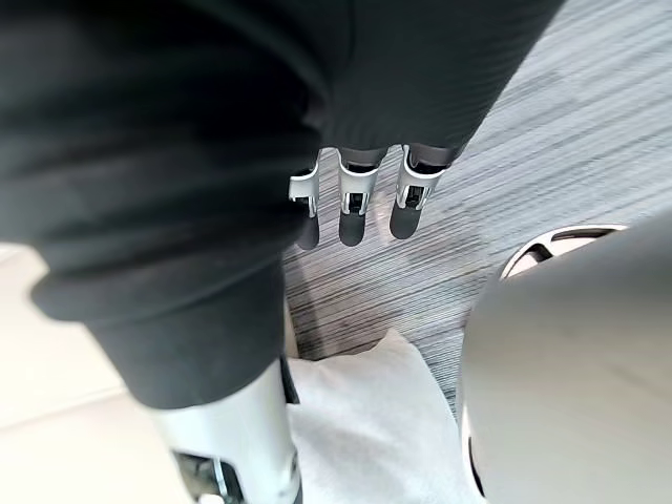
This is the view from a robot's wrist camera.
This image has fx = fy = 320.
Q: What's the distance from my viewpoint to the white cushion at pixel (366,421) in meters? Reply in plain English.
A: 0.38 meters, roughly.
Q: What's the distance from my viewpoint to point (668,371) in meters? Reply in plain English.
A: 0.08 meters, roughly.
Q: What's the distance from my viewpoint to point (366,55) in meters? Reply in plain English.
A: 0.06 meters, roughly.
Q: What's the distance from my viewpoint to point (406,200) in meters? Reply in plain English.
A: 0.15 meters, roughly.
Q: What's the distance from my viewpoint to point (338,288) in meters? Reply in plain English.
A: 0.62 meters, roughly.
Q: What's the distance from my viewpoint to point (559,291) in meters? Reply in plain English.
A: 0.09 meters, roughly.
